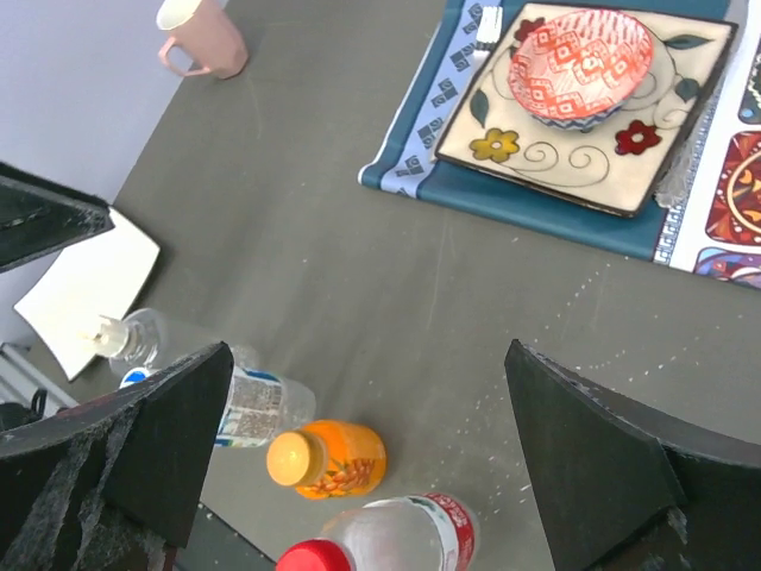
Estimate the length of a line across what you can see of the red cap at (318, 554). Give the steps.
True span ≈ 2.7 cm
Edge pixels: (283, 554), (345, 554)
Span in pixels = 345 - 283 = 62 px
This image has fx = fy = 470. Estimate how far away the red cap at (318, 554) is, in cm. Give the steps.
Depth = focal length · true span / span in pixels = 470 · 2.7 / 62 = 20.5 cm
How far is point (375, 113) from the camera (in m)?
0.577
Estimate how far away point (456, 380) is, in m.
0.429
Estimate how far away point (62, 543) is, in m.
0.069
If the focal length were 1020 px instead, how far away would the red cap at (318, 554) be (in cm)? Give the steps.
Depth = focal length · true span / span in pixels = 1020 · 2.7 / 62 = 44.4 cm
